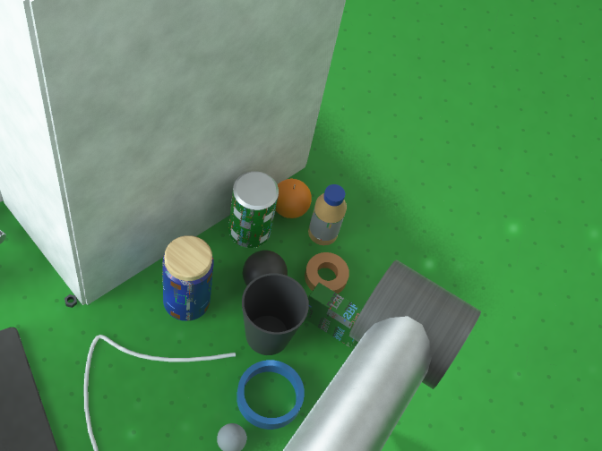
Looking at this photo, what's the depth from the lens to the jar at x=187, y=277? roughly 45.6 in
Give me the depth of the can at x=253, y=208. roughly 49.3 in
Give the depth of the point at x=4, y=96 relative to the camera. roughly 38.4 in
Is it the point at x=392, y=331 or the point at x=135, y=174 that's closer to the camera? the point at x=392, y=331
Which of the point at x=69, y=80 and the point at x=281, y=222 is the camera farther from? the point at x=281, y=222
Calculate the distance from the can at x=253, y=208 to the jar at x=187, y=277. roughly 6.1 in
